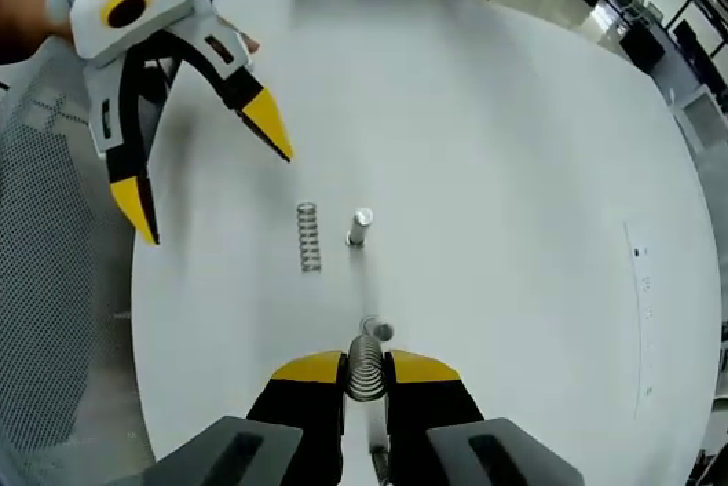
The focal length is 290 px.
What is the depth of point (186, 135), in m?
0.246
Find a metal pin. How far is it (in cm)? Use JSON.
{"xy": [364, 216], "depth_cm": 17.3}
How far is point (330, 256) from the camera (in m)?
0.222
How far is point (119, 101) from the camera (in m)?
0.123
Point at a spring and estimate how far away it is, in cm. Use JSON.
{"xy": [306, 211], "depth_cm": 22.9}
